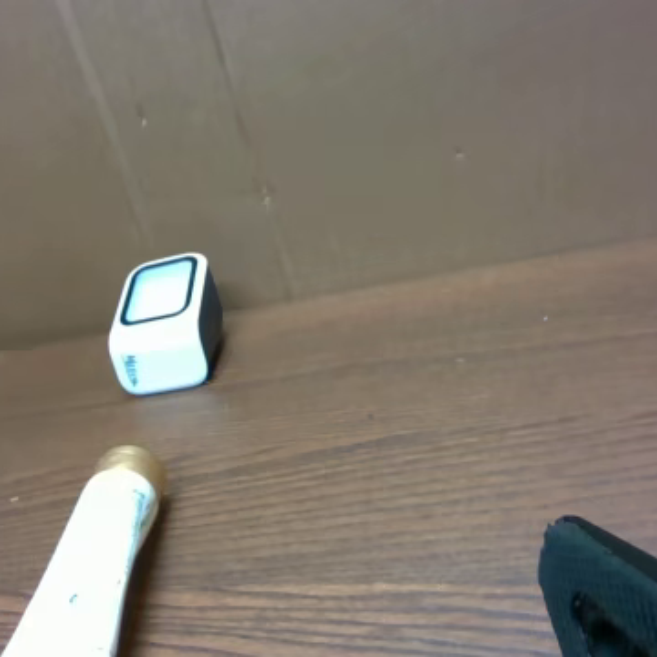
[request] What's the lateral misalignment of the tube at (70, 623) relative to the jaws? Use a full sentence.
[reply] The left-right offset of the tube with respect to the end effector is 0.095 m to the left.
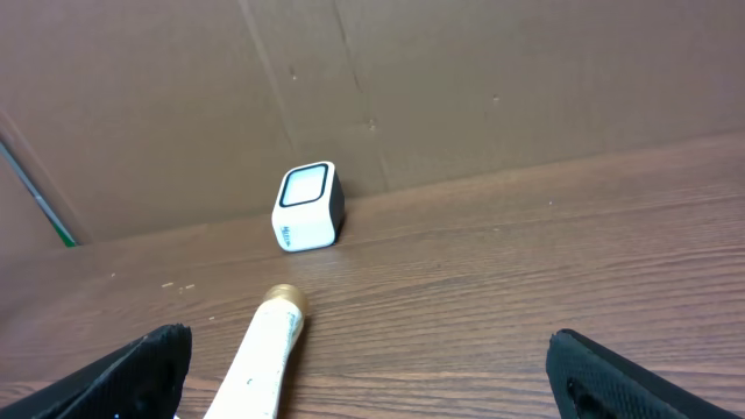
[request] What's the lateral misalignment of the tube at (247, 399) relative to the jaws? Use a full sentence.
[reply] The left-right offset of the tube with respect to the end effector is 0.094 m to the left.
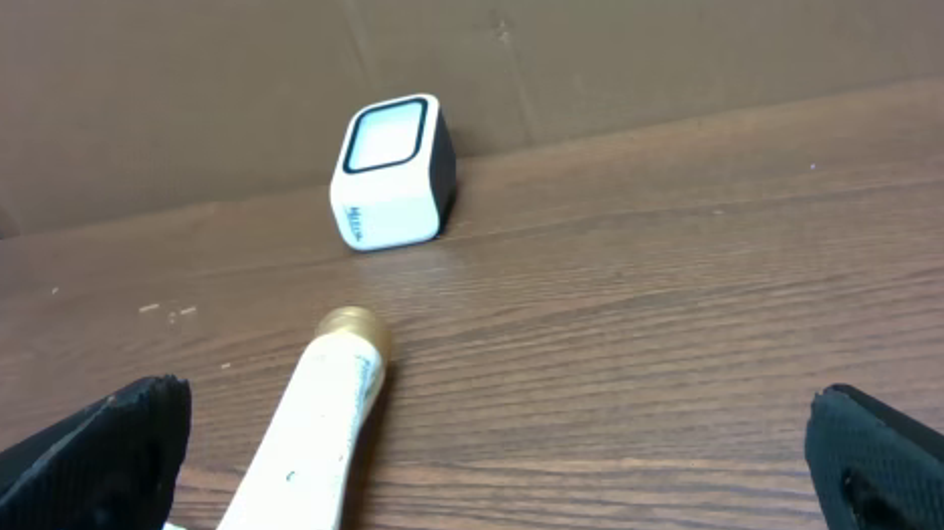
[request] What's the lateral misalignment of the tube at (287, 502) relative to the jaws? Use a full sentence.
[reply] The left-right offset of the tube with respect to the end effector is 0.095 m to the left.
